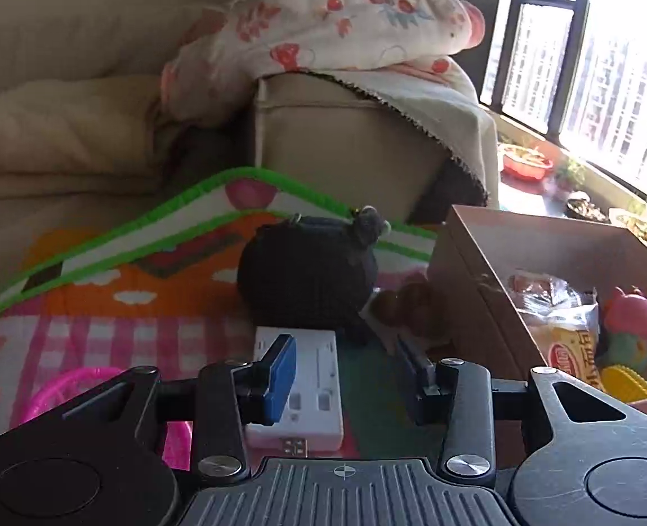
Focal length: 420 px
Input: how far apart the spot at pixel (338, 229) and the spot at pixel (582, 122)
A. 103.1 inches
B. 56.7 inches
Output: A
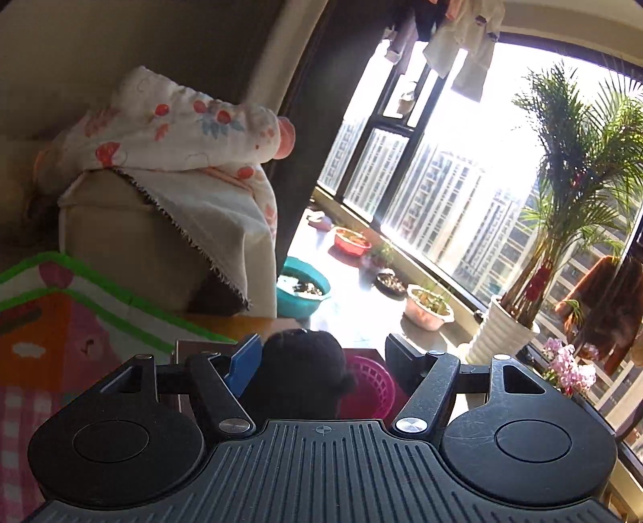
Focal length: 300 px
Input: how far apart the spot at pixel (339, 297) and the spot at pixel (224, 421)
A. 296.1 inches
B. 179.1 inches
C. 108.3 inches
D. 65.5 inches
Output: D
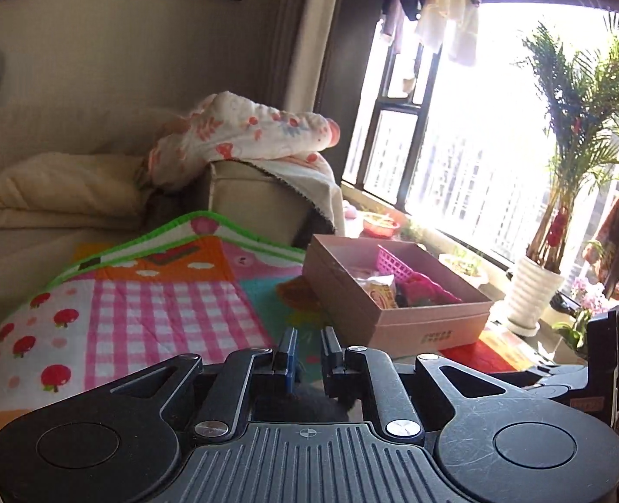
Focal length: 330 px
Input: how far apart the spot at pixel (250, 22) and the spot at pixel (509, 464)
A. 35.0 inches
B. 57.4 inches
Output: B
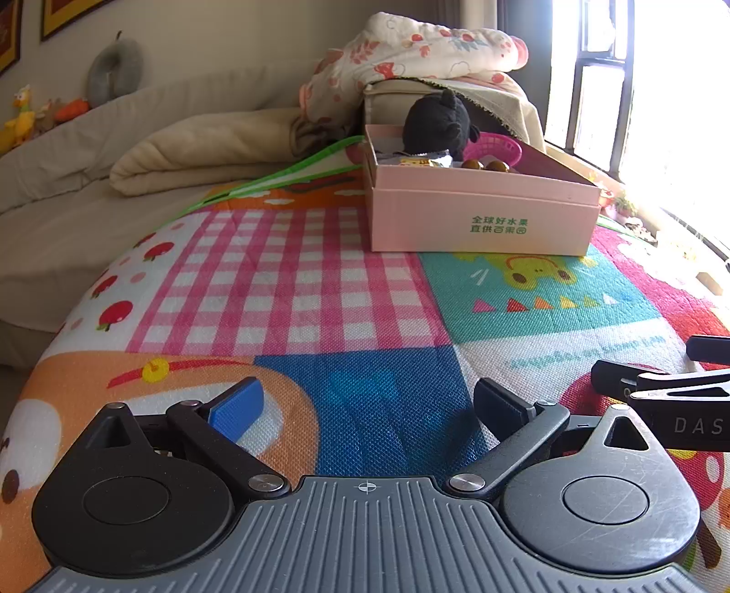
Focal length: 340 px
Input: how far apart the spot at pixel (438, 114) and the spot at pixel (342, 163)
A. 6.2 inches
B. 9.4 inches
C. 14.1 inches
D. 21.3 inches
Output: A
